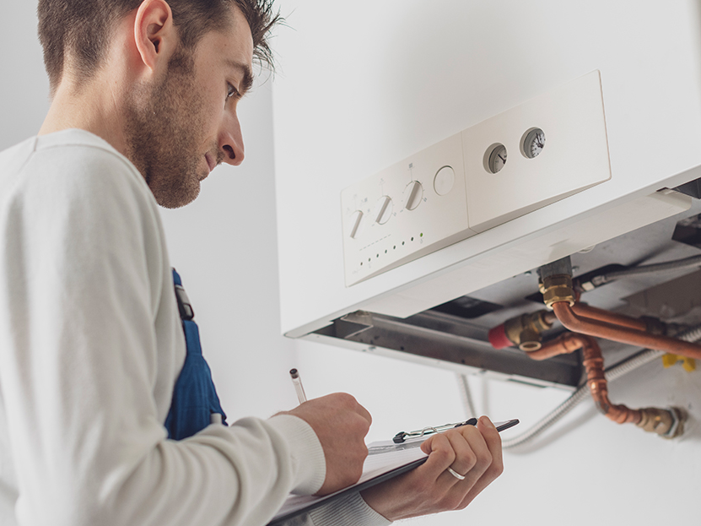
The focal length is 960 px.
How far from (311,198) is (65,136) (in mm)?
546

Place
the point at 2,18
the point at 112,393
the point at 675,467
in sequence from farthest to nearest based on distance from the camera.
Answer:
the point at 2,18
the point at 675,467
the point at 112,393

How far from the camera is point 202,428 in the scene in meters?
0.66

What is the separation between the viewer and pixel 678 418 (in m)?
1.22

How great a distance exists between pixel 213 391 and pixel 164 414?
89mm

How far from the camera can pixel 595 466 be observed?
4.26 feet

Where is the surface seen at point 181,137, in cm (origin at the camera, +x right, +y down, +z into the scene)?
(-15, -11, 84)

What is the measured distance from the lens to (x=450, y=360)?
1.23 meters

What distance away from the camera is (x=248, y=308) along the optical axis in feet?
5.89

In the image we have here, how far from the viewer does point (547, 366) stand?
1.31m

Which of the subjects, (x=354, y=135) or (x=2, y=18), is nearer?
(x=354, y=135)

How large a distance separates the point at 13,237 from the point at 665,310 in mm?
894

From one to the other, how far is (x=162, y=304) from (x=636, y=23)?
0.47 m

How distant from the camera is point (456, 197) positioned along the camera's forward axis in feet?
3.14

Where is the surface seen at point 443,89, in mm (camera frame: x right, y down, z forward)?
(97, -181, 1011)

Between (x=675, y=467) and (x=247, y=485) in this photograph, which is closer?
(x=247, y=485)

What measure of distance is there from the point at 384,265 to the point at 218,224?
0.82 m

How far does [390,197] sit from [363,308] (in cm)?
13

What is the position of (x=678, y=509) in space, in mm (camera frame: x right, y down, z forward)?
(409, 307, 1195)

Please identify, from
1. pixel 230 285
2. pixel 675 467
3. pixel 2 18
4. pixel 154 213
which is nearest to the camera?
pixel 154 213

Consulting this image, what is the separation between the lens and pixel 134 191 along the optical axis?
2.06ft

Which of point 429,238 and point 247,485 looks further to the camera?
point 429,238

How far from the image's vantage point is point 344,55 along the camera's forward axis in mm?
1155
